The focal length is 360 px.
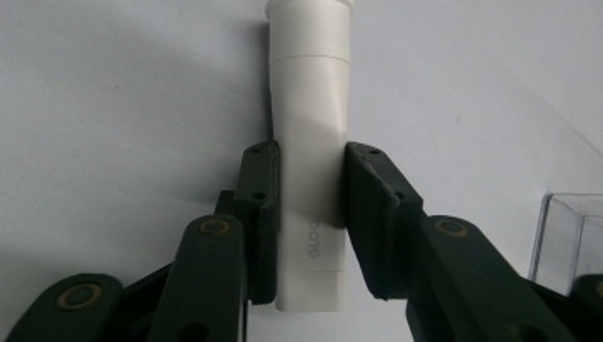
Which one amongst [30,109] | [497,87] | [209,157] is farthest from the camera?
[497,87]

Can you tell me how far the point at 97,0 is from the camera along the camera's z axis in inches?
3.67

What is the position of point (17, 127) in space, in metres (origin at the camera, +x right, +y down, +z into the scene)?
(-0.068, -0.010, 0.084)

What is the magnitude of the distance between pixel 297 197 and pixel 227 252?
3.4 centimetres

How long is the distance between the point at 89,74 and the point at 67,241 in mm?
43

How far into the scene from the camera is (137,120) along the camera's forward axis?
0.322ft

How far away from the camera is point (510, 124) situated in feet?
0.630

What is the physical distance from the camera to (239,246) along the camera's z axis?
0.067 meters

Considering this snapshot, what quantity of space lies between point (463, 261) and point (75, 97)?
0.097m

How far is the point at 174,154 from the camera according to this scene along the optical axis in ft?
0.340

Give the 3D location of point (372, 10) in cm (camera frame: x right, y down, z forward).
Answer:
(2.8, -6.3, 14.3)

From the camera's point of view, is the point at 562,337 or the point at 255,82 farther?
the point at 255,82

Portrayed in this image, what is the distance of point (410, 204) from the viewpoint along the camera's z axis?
0.076 metres

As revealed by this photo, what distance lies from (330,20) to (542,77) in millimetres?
179

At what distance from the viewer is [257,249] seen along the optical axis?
76mm

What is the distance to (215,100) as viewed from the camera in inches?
4.33

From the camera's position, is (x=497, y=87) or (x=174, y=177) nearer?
(x=174, y=177)

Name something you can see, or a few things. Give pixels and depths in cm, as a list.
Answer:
- white plastic tube [308,120]: 8.7 cm
